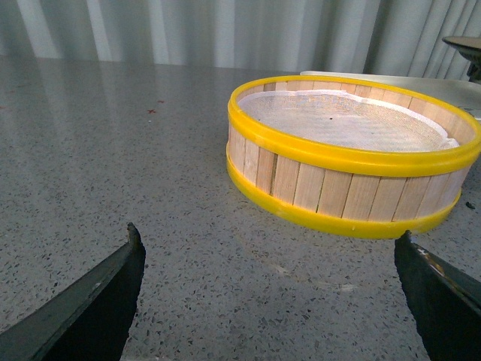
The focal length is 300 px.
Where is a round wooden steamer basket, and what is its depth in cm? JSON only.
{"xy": [329, 188], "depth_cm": 20.4}
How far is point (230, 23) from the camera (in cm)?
67.5
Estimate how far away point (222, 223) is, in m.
0.225
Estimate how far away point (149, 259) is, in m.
0.190
